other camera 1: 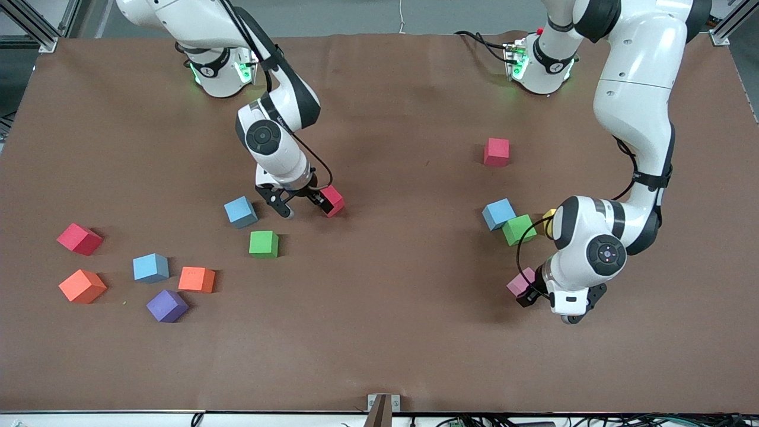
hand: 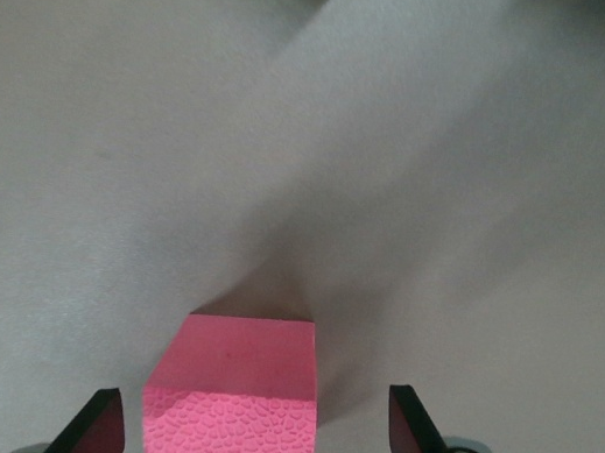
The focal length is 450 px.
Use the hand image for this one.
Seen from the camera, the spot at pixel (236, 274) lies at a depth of 0.20 m.
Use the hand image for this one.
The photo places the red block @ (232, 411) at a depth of 0.14 m.
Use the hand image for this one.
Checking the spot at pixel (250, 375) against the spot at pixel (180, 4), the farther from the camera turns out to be the spot at pixel (180, 4).
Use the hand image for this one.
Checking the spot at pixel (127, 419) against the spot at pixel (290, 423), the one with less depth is the spot at pixel (290, 423).
